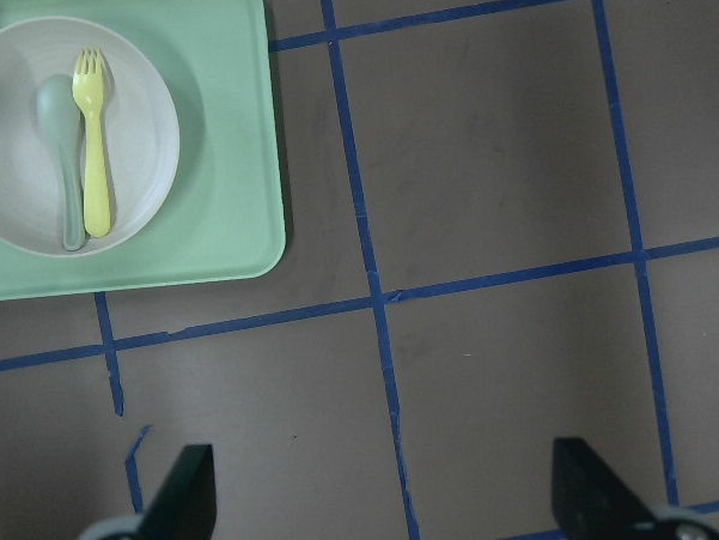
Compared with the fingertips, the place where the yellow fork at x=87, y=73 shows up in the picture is higher.
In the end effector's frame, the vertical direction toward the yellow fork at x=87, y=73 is up.
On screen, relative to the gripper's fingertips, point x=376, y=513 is lower.
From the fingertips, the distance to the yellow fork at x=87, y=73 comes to 44.5 centimeters.
